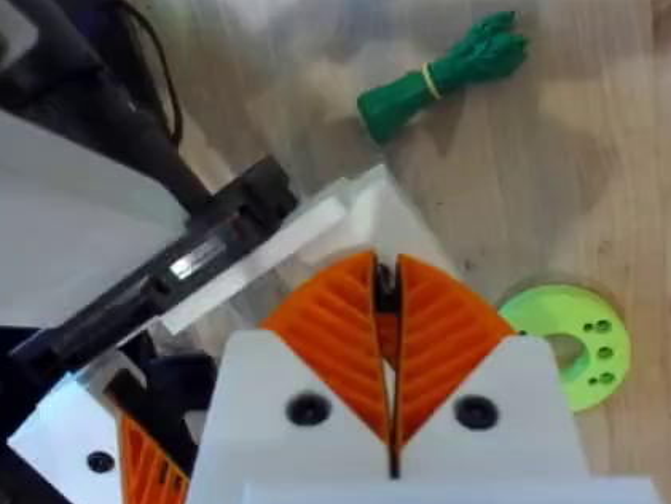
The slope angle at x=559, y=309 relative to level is 7°.
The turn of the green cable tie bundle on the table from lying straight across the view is 31°.
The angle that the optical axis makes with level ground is 66°.
